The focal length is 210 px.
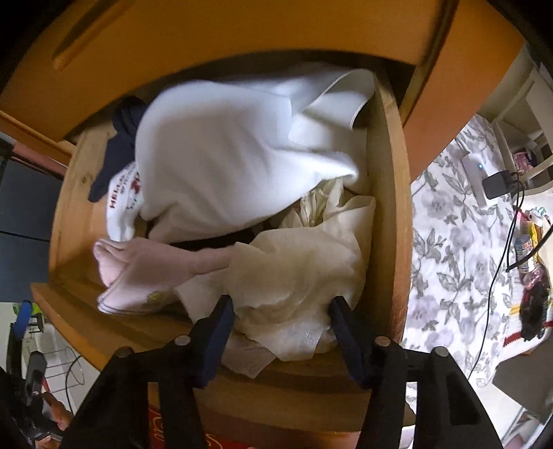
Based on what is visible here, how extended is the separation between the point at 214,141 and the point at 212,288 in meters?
0.089

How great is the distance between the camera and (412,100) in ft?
0.301

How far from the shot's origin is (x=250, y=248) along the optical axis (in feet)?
0.378

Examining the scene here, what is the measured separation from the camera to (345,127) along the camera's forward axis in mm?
140

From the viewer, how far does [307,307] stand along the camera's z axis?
0.108 m

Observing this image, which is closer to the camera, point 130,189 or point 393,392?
point 393,392

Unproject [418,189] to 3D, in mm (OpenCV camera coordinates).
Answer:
(246, -95, 311)

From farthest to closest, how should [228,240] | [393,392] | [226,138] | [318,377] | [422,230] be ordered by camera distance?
[422,230], [228,240], [226,138], [318,377], [393,392]

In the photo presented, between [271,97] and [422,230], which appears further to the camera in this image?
[422,230]

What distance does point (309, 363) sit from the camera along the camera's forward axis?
108 mm

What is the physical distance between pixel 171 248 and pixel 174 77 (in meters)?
0.177

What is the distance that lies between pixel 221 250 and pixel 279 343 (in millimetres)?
64

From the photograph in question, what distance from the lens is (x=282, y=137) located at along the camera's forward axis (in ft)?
0.392

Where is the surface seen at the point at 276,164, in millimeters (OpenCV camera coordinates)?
(-2, -44, 114)

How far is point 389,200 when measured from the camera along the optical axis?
0.108 m

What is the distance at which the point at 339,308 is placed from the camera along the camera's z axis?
0.326 ft

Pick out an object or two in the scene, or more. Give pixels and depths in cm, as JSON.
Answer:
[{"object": "big white garment", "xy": [225, 155], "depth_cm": 11.6}, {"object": "cream cloth", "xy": [304, 269], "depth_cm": 11.2}]

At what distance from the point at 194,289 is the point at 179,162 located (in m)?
0.081
